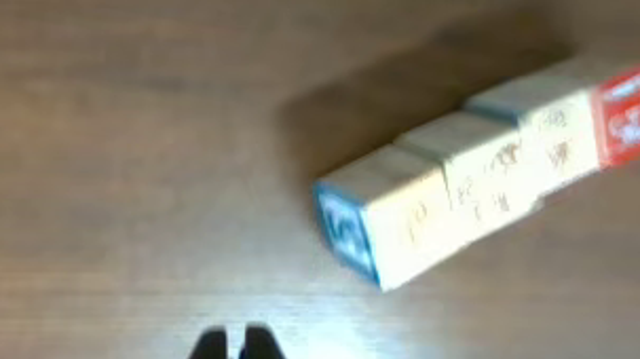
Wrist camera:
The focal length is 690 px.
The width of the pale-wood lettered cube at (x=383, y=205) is 0.040m.
